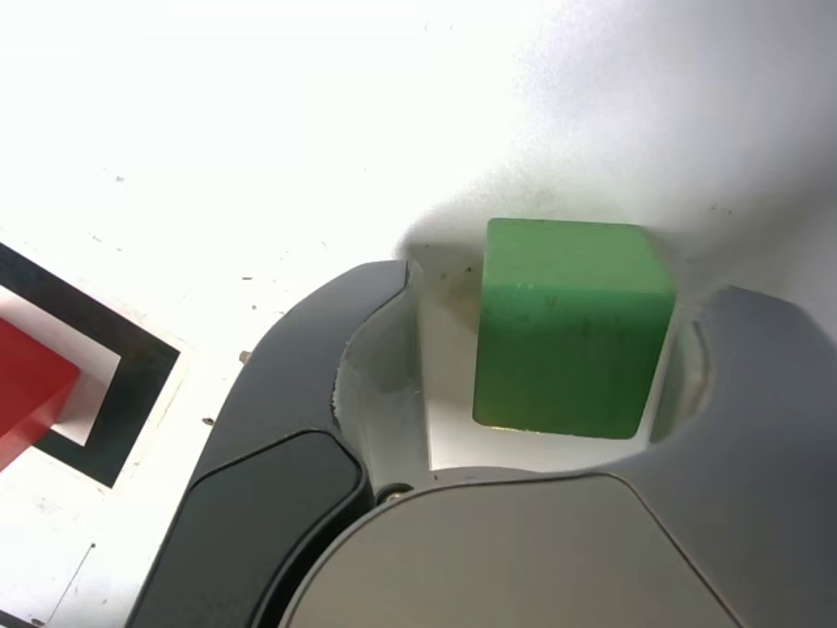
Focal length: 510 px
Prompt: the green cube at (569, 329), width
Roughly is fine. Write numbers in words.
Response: Four centimetres.

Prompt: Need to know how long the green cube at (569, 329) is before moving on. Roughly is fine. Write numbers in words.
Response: Five centimetres.

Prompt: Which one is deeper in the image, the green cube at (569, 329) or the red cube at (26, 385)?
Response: The red cube.

